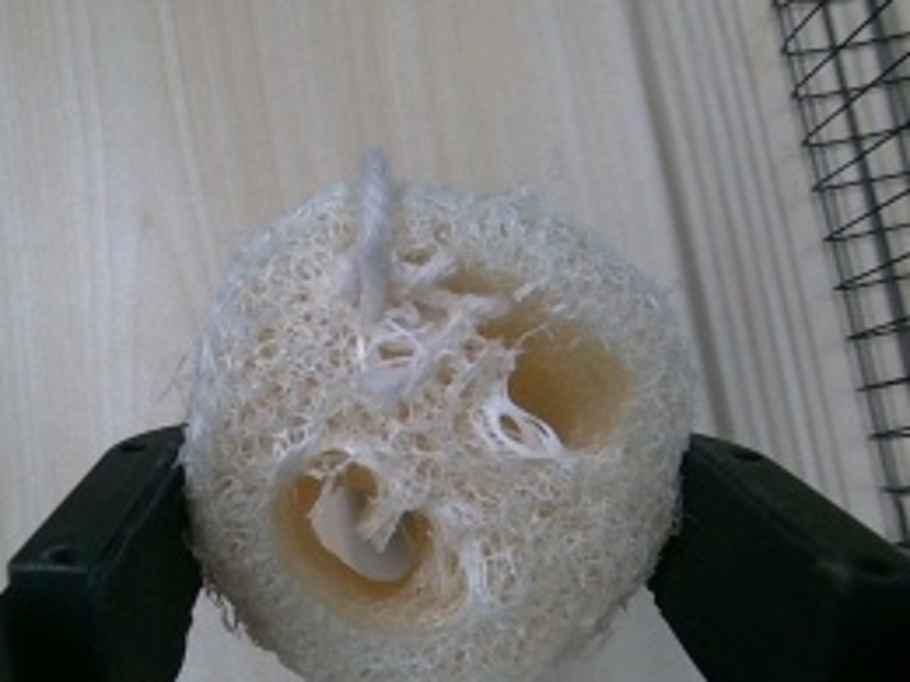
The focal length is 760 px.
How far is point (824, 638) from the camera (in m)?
0.067
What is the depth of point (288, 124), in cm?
21.0
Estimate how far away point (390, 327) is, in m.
0.082
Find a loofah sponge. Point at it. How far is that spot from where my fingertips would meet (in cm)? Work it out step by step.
Where the fingertips would meet: pixel (412, 463), depth ~ 11.2 cm
Loofah sponge: pixel (442, 372), depth ~ 8.2 cm
Forward = object depth - fingertip depth = 8.2 - 11.2 = -3.0 cm
Right of the fingertips ~ 0.1 cm
Down from the fingertips ~ -1.2 cm
Straight-line distance = sqrt(forward**2 + right**2 + down**2) = sqrt((-3.0)**2 + 0.1**2 + (-1.2)**2) = 3.2 cm
